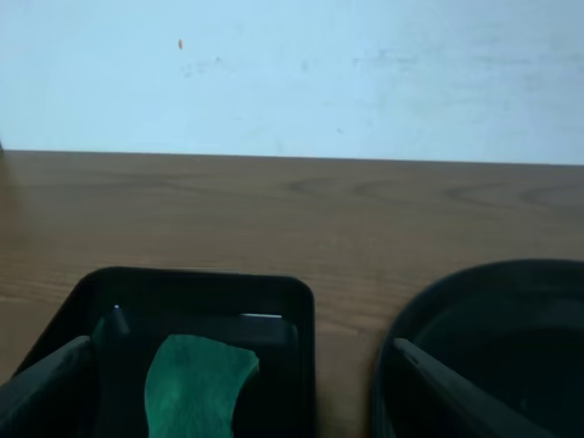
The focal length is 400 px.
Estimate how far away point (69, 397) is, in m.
0.082
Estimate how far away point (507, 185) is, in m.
0.506
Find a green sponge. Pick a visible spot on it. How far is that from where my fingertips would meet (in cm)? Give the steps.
Where the fingertips would meet: pixel (237, 359), depth ≈ 9.5 cm
Green sponge: pixel (202, 370), depth ≈ 25.3 cm
Ahead = object depth - fingertip depth = 25.3 - 9.5 = 15.8 cm
Right of the fingertips ≈ -2.4 cm
Down from the fingertips ≈ 6.3 cm
Total distance = √(ahead² + right² + down²) = √(15.8² + (-2.4)² + 6.3²) = 17.2 cm
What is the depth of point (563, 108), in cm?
51.8
